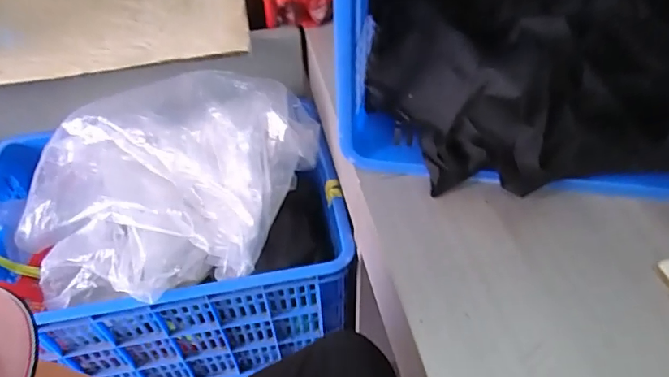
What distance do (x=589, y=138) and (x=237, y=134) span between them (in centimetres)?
47.0

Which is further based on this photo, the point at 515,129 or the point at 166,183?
the point at 166,183

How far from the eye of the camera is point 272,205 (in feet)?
2.483

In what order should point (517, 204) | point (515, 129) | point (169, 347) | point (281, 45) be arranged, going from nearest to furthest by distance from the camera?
point (515, 129), point (517, 204), point (169, 347), point (281, 45)

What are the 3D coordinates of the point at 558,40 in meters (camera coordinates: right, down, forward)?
(0.245, -0.162, 0.529)

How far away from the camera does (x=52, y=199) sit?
73.7 centimetres

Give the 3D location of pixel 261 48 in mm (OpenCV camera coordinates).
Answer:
(-132, -253, 864)

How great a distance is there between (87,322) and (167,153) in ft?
0.854

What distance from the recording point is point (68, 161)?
85.6 cm

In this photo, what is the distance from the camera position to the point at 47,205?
0.722m

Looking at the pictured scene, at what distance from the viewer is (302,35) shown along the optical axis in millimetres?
860

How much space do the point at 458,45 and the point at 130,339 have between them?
0.623 metres

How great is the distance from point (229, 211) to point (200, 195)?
5.0 centimetres

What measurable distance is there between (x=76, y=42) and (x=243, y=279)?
527 mm

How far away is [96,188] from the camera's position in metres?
0.721

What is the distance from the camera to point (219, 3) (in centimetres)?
87.4

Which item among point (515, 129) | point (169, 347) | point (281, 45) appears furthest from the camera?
point (281, 45)

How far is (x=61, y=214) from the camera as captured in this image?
0.708 m

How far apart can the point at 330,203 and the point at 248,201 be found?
0.138 meters

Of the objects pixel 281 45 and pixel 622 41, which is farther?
pixel 281 45

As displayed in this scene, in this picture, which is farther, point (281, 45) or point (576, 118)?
point (281, 45)

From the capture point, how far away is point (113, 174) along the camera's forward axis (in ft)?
2.564

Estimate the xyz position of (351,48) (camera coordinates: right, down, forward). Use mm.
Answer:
(20, -161, 550)
